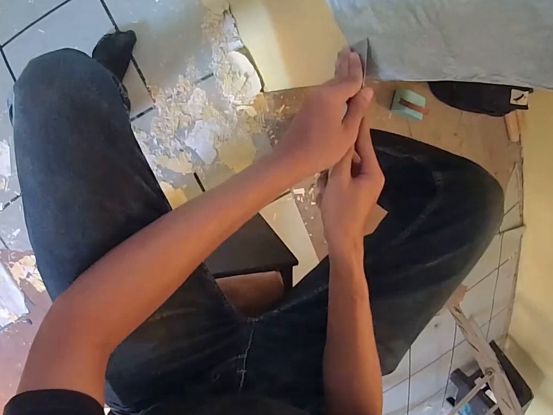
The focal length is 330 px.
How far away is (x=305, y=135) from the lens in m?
0.314

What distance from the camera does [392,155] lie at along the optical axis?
546mm

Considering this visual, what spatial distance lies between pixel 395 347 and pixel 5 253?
95.7 cm

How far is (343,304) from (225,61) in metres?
0.624

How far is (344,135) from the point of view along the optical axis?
32.6cm

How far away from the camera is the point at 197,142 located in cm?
77.0

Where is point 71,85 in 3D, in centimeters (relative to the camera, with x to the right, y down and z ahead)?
(-15.1, -9.7, 20.6)

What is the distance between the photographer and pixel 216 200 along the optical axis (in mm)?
291

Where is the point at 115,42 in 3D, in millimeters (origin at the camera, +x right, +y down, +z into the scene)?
(-346, -380, 618)

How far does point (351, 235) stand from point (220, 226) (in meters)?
0.138

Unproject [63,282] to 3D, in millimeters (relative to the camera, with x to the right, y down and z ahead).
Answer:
(-195, 67, 256)

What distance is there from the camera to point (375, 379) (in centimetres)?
36.1

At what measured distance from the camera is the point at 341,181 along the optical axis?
341 millimetres

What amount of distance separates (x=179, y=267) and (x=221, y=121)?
1.852ft

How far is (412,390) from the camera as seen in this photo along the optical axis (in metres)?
1.369

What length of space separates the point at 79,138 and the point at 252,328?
32.6 centimetres

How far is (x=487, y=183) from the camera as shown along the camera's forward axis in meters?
0.418
